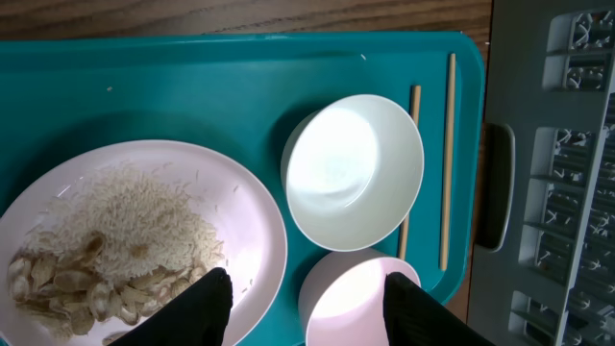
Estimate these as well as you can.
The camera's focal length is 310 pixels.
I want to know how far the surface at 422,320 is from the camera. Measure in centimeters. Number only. 6.6
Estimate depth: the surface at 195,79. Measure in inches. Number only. 8.4
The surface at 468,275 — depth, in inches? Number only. 15.9
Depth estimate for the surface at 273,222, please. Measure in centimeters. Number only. 24.9
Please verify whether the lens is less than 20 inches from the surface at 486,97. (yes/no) Yes
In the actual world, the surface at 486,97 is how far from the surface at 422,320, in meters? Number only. 0.340
